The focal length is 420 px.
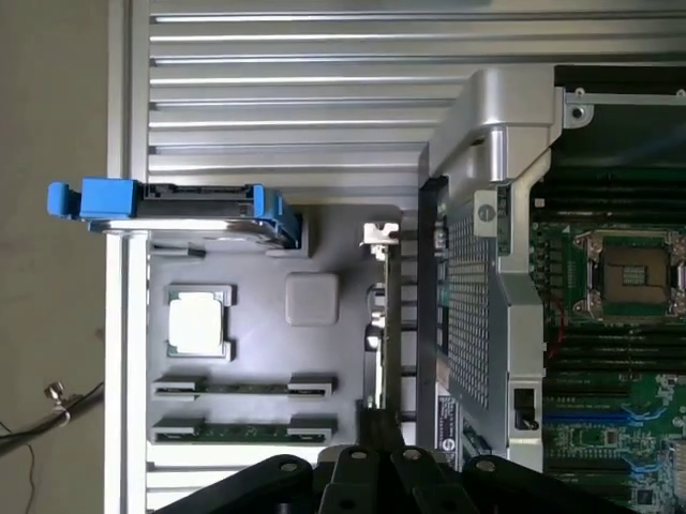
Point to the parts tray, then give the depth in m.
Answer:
(344,352), 0.361 m

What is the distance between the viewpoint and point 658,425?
1.139ft

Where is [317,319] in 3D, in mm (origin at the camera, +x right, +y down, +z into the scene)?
(-13, 31, 226)

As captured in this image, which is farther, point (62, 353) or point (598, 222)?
point (62, 353)

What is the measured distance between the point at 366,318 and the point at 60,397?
45.4 cm

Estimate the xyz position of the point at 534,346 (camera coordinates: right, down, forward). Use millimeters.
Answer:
(91, 40, 199)

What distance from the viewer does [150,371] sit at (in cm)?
36.3

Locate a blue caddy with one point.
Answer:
(172, 207)

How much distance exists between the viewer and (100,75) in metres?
1.250

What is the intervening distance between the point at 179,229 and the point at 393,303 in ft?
0.481

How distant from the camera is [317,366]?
1.185 feet

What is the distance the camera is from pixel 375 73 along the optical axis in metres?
0.380

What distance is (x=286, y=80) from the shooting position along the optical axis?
0.381m

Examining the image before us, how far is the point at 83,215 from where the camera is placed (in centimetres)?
21.3

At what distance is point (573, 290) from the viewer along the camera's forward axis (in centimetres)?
35.2

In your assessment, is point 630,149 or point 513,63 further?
point 513,63

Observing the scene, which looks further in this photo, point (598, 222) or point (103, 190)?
point (598, 222)

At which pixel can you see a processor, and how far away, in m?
(199, 322), 0.350 m

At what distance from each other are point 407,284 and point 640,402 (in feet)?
0.710

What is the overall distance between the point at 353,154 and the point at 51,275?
121.8cm
